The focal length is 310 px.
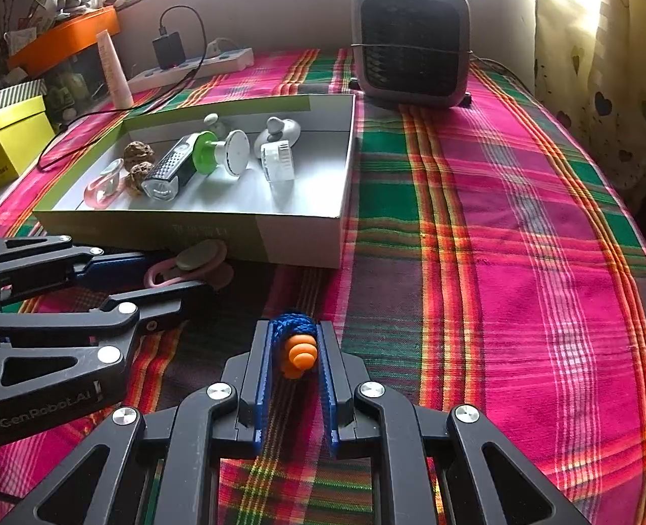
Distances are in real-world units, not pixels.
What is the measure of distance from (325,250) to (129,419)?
11.0cm

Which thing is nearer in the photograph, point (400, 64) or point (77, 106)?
point (400, 64)

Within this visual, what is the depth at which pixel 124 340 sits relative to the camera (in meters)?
0.089

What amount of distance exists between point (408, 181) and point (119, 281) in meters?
0.186

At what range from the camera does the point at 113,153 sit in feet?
0.813

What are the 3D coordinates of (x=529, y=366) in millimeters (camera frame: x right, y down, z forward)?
(98, 48, 116)

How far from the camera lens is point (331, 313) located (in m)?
0.144

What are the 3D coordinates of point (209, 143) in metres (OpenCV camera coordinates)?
(-0.081, -0.086, 0.203)

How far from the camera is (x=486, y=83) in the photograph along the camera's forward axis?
0.350m

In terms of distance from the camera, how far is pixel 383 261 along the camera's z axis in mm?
161

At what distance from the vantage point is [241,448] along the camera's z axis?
0.066 metres

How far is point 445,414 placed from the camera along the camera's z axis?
7.5 cm

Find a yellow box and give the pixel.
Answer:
(13, 146)

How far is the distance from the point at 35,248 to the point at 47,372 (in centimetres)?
8.6

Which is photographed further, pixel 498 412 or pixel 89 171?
pixel 89 171

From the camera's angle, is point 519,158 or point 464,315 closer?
point 464,315

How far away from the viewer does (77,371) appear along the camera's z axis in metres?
0.064

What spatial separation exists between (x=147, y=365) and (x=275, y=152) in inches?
5.71
